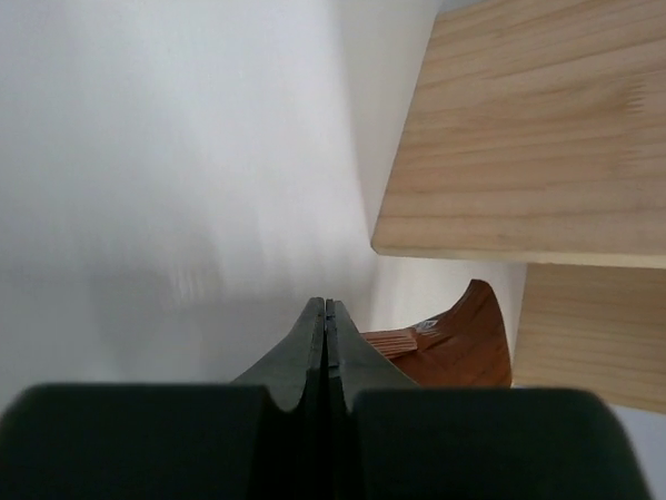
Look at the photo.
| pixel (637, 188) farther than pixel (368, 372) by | 108 mm |
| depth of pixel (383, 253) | 265 mm |
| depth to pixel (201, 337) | 164 mm |
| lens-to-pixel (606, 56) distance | 233 mm |
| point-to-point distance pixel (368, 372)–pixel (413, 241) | 170 mm |
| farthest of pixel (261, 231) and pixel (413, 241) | pixel (413, 241) |
